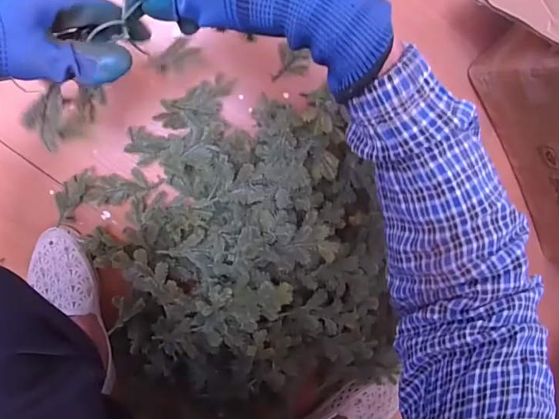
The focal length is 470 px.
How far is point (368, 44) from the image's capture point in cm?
22.3

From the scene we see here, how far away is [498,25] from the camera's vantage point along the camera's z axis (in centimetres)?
55.8

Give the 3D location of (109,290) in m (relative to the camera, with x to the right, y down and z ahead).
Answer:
(-0.213, 0.106, 0.573)

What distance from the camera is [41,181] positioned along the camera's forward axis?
0.53 metres

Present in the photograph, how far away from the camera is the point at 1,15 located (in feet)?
0.74

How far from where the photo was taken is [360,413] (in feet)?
2.01

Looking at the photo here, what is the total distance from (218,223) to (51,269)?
21.0cm

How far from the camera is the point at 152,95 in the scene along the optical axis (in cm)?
52.2

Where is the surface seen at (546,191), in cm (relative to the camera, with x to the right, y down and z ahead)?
(34.0, -1.3, 52.0)

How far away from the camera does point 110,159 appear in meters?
0.53

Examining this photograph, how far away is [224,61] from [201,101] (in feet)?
0.19

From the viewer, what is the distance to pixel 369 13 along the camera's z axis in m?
0.23

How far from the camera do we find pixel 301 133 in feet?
1.62

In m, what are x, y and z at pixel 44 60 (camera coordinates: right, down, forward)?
(-0.136, -0.090, 0.246)
